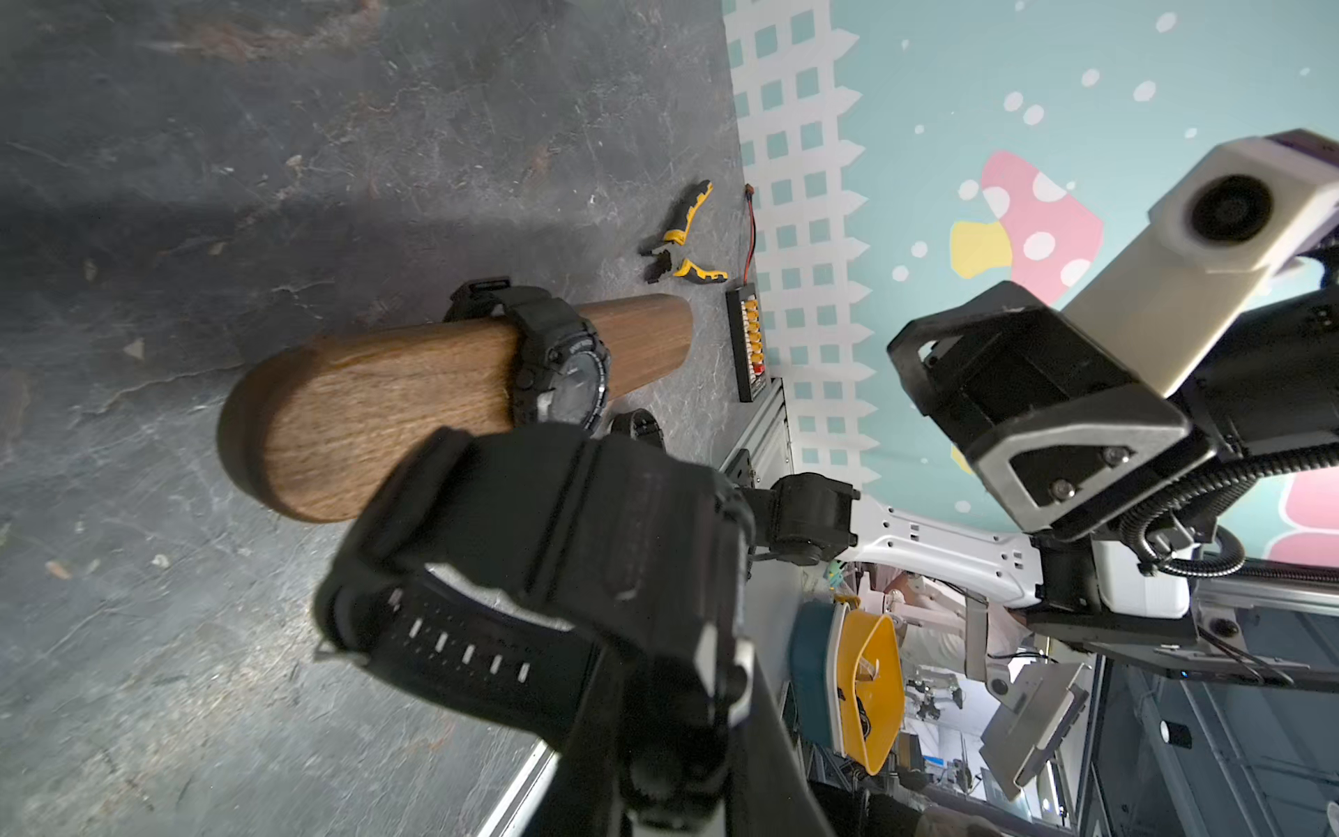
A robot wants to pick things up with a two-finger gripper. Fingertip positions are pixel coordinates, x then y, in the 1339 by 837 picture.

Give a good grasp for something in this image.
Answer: [[660, 216], [675, 292]]

